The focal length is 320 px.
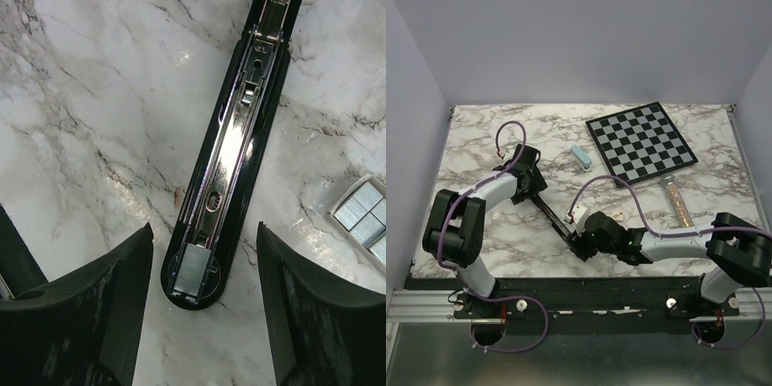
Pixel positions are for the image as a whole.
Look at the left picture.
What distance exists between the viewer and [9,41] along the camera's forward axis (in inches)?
7.85

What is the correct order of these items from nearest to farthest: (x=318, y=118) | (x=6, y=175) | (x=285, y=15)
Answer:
(x=285, y=15) → (x=318, y=118) → (x=6, y=175)

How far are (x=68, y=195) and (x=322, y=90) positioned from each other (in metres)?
0.158

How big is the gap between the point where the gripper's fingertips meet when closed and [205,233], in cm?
0.3

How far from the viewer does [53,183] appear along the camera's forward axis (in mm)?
192

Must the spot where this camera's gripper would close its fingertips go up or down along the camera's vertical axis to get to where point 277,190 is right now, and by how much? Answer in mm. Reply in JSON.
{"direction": "up", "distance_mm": 22}

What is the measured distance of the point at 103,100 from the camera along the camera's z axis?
0.190m

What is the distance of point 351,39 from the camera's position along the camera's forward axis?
0.173m

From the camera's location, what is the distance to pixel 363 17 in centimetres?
17.2

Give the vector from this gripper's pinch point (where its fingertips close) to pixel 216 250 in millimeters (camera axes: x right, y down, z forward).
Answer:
(7, 8, 10)

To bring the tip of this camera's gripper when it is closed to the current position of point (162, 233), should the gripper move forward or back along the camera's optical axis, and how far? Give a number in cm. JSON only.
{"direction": "forward", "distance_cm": 3.3}

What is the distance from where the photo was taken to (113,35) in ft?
0.627

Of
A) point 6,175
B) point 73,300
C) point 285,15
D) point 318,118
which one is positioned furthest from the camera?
point 6,175

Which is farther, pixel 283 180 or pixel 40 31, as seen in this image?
pixel 40 31

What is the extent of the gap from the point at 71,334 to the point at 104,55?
168mm

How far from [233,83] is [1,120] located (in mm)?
142

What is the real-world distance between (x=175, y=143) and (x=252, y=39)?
6.8cm

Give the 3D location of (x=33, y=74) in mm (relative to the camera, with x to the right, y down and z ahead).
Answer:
(-96, -71, 196)

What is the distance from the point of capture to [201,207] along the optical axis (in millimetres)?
153

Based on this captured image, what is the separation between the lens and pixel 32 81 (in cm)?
19.6

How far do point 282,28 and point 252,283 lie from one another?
0.135 m

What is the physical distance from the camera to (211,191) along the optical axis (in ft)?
0.502

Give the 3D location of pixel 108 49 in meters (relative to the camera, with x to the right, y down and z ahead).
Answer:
(-0.050, -0.085, 0.191)

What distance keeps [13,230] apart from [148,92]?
115 millimetres

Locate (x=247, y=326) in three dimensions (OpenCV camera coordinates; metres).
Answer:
(0.031, 0.075, 0.174)

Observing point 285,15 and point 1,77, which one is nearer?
point 285,15
